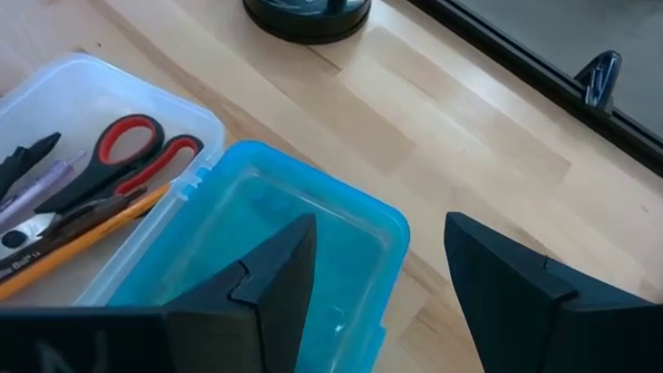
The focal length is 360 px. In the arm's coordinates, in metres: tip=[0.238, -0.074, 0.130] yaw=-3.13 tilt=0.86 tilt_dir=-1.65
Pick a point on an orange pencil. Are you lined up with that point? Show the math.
Orange pencil: pixel (80, 239)
Where the gripper would land if it went straight down: (349, 304)
Error right in the image ≈ -0.159 m
Error up in the image ≈ 0.029 m
Image right, in the arm's axes = (cos(yaw), sin(yaw)) = (cos(-3.13), sin(-3.13)) = (-1.000, -0.012)
Image up, in the arm's axes = (-sin(yaw), cos(yaw)) = (0.012, -1.000)
Move = error right × image right + error up × image up = -0.159 × (-1.000, -0.012) + 0.029 × (0.012, -1.000) = (0.159, -0.027) m
Goal = tip + move = (0.238, -0.074) + (0.159, -0.027) = (0.397, -0.101) m
Length of the move = √(0.159² + (-0.027)²) = 0.161 m
Lined up (within 0.02 m)? 0.161 ≥ 0.02, so no
